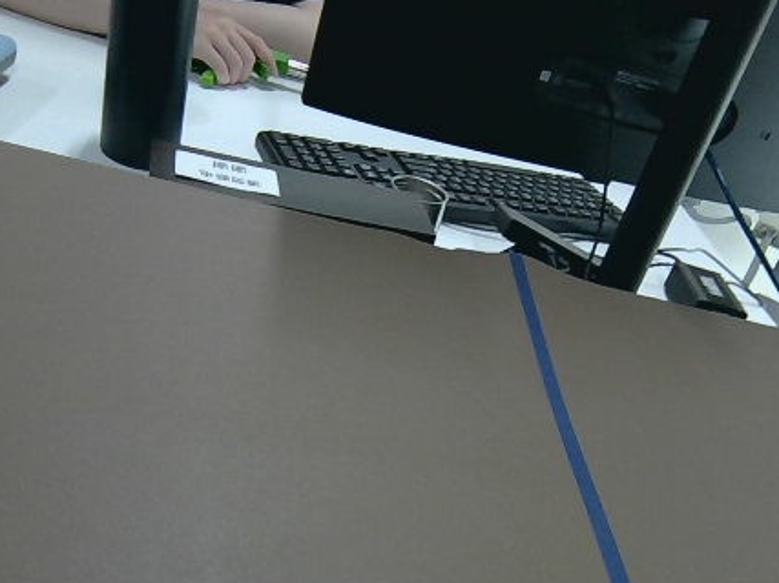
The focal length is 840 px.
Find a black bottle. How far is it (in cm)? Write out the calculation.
Location: (154, 11)
Endpoints: (107, 69), (187, 75)
Size in the image = √((187 − 107)² + (75 − 69)²) = 80 px
True size ≈ 6.7 cm
Distance = focal length × true size / size in the image = 840 × 6.7 / 80 = 70.3 cm
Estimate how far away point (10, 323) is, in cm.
38.8
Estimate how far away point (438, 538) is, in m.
0.361
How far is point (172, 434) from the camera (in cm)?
36.3
